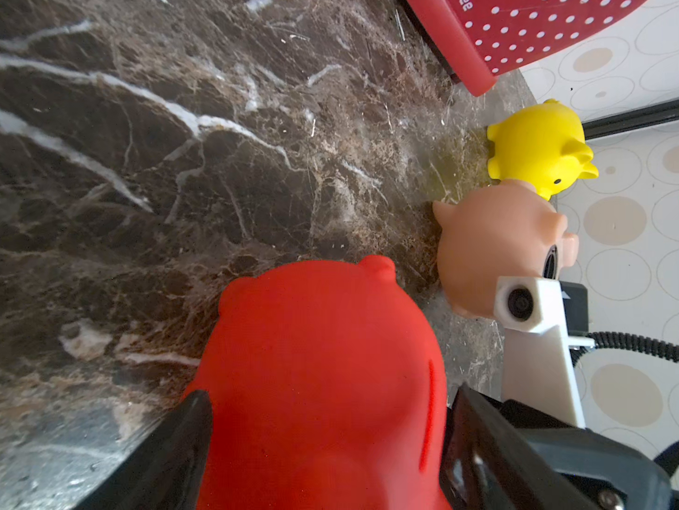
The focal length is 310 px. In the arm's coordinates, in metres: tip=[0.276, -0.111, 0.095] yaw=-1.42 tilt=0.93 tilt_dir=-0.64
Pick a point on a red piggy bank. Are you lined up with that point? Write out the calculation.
Red piggy bank: pixel (322, 369)
Spot straight below the gripper: (332, 407)
Gap right in the image ≈ 0.001 m
Gap up in the image ≈ 0.009 m
Image right, in the arm's axes = (cos(yaw), sin(yaw)) = (cos(-1.42), sin(-1.42)) = (0.150, -0.989)
Image up, in the arm's axes = (-sin(yaw), cos(yaw)) = (0.989, 0.150)
Move = gap right * image right + gap up * image up = 0.001 * (0.150, -0.989) + 0.009 * (0.989, 0.150) = (0.009, 0.000) m
New position = tip + move = (0.276, -0.111) + (0.009, 0.000) = (0.285, -0.111) m
Distance to move = sqrt(0.009^2 + 0.000^2) = 0.009 m
Lined up (within 0.02 m)? 0.009 < 0.02, so yes
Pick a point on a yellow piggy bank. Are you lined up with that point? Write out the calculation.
Yellow piggy bank: pixel (542, 152)
Spot straight below the gripper: (332, 407)
Gap right in the image ≈ 0.368 m
Gap up in the image ≈ 0.178 m
Image right, in the arm's axes = (cos(yaw), sin(yaw)) = (cos(-1.42), sin(-1.42)) = (0.150, -0.989)
Image up, in the arm's axes = (-sin(yaw), cos(yaw)) = (0.989, 0.150)
Move = gap right * image right + gap up * image up = 0.368 * (0.150, -0.989) + 0.178 * (0.989, 0.150) = (0.231, -0.337) m
New position = tip + move = (0.276, -0.111) + (0.231, -0.337) = (0.507, -0.448) m
Distance to move = sqrt(0.231^2 + (-0.337)^2) = 0.409 m
Lined up (within 0.02 m)? 0.409 >= 0.02, so no
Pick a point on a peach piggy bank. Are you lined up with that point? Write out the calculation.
Peach piggy bank: pixel (505, 235)
Spot straight below the gripper: (332, 407)
Gap right in the image ≈ 0.208 m
Gap up in the image ≈ 0.069 m
Image right, in the arm's axes = (cos(yaw), sin(yaw)) = (cos(-1.42), sin(-1.42)) = (0.150, -0.989)
Image up, in the arm's axes = (-sin(yaw), cos(yaw)) = (0.989, 0.150)
Move = gap right * image right + gap up * image up = 0.208 * (0.150, -0.989) + 0.069 * (0.989, 0.150) = (0.099, -0.195) m
New position = tip + move = (0.276, -0.111) + (0.099, -0.195) = (0.375, -0.306) m
Distance to move = sqrt(0.099^2 + (-0.195)^2) = 0.219 m
Lined up (within 0.02 m)? 0.219 >= 0.02, so no
